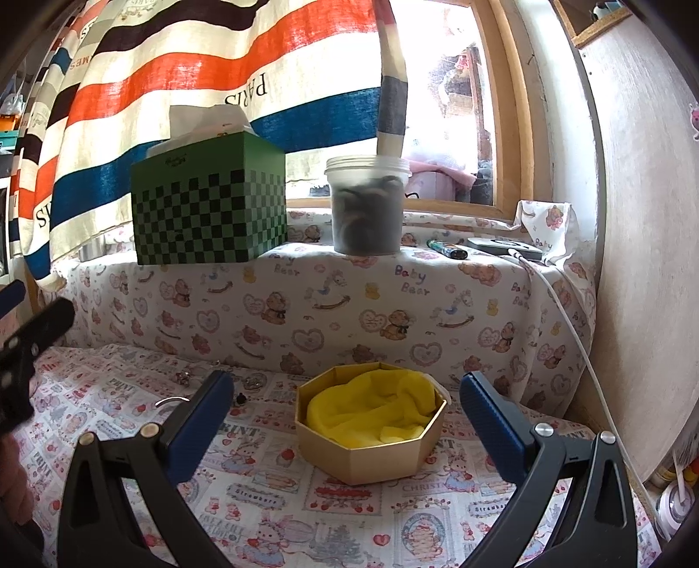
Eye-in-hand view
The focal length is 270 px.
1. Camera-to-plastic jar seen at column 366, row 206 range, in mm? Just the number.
264
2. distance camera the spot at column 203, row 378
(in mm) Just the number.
286
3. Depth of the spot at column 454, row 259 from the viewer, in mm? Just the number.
264
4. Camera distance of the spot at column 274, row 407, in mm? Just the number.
250
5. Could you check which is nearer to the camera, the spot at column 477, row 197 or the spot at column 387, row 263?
spot at column 387, row 263
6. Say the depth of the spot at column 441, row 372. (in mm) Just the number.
293
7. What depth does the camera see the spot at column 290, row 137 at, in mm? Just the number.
306
